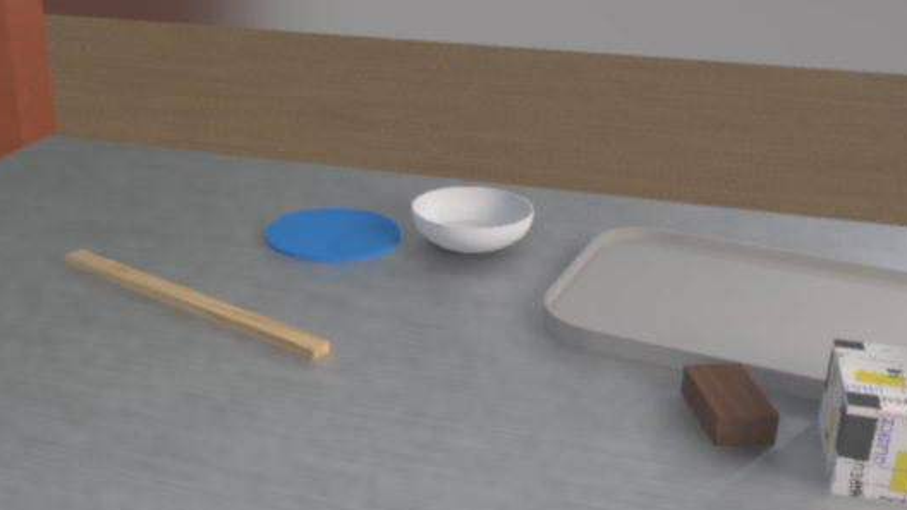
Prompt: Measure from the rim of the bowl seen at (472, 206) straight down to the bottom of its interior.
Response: 0.021m

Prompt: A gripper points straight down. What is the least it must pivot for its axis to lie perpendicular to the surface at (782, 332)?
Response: 0°

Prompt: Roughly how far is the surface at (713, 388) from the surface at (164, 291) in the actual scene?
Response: 0.336m

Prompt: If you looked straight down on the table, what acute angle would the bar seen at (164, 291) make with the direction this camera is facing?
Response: 57°

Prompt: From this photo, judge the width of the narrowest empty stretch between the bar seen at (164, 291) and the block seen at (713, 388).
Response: 0.195m

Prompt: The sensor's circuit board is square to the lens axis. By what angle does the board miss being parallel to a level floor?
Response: 67°

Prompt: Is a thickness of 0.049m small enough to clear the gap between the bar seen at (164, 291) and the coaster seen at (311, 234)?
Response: yes

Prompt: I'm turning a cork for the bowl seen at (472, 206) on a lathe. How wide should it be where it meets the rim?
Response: 0.084m

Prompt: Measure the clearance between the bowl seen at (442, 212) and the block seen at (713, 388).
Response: 0.190m

